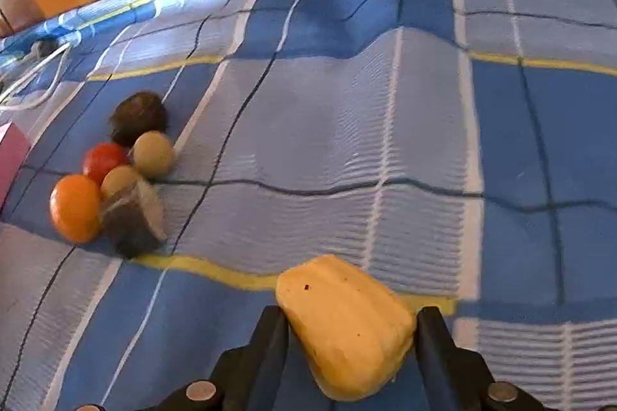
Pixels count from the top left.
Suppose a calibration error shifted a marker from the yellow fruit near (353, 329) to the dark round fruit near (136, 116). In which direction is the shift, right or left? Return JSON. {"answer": "left"}
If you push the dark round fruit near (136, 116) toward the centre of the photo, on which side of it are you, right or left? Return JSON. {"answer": "left"}
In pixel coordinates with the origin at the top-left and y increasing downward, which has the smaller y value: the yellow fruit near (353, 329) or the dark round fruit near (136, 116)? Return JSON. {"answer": "the dark round fruit"}
